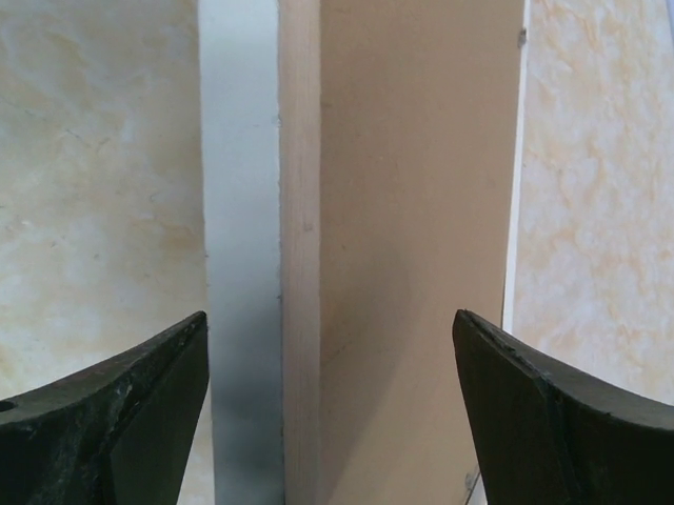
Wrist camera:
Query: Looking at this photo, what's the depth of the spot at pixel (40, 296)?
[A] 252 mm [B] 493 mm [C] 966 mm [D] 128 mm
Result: A
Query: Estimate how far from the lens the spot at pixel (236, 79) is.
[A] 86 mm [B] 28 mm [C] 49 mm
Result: A
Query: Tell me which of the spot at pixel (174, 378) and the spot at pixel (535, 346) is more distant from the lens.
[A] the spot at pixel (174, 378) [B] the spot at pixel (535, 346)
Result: B
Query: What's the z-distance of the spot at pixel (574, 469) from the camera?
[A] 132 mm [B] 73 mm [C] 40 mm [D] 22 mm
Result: B
